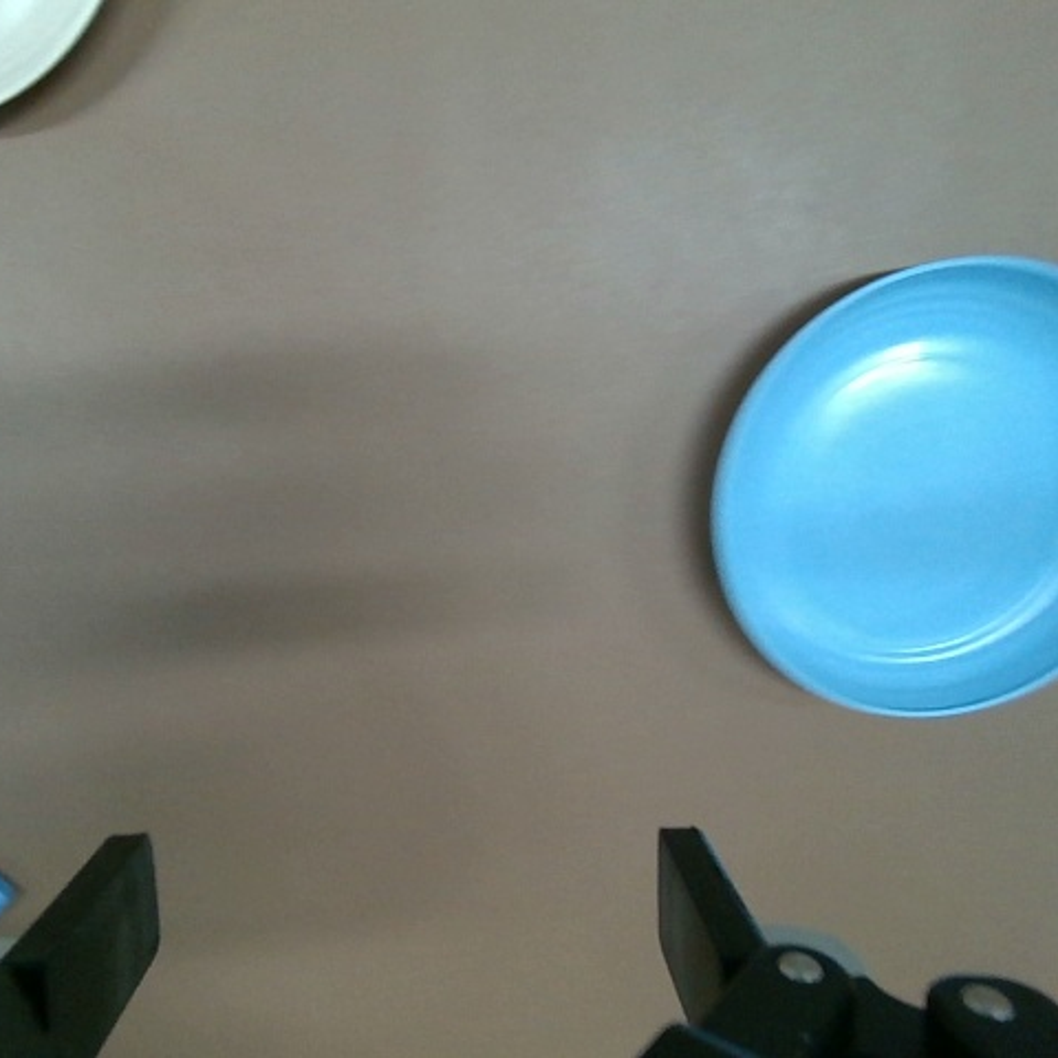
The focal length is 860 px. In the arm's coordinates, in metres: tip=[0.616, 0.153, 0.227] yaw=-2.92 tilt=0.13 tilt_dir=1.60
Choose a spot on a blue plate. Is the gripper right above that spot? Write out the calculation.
Blue plate: at (946, 483)
Spot straight below the gripper: (448, 542)
Error right in the picture: about 0.221 m
Error up in the picture: about 0.025 m
Picture right, in the arm's axes = (cos(yaw), sin(yaw)) = (cos(-2.92), sin(-2.92)) = (-0.976, -0.220)
Picture up, in the arm's axes = (-sin(yaw), cos(yaw)) = (0.220, -0.976)
Move = error right * picture right + error up * picture up = 0.221 * (-0.976, -0.220) + 0.025 * (0.220, -0.976) = (-0.210, -0.073) m
Target = tip + move = (0.616, 0.153) + (-0.210, -0.073) = (0.406, 0.080) m
Distance to move = sqrt((-0.210)^2 + (-0.073)^2) = 0.222 m
Lined up (within 0.02 m)? 0.222 >= 0.02, so no
